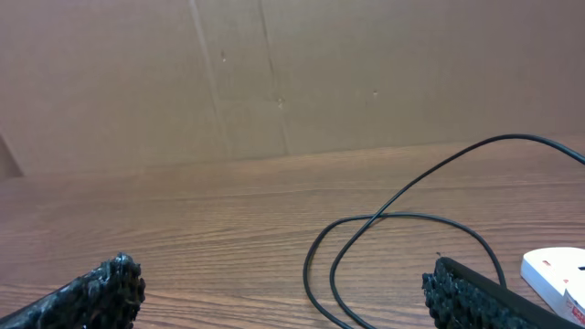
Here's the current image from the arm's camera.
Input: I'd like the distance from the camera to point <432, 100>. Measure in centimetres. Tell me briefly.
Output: Approximately 55.1 cm.
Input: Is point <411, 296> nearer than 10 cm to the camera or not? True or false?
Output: False
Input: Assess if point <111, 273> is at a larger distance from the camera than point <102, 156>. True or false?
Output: False
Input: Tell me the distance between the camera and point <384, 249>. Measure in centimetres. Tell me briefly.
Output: Close to 35.5 cm.
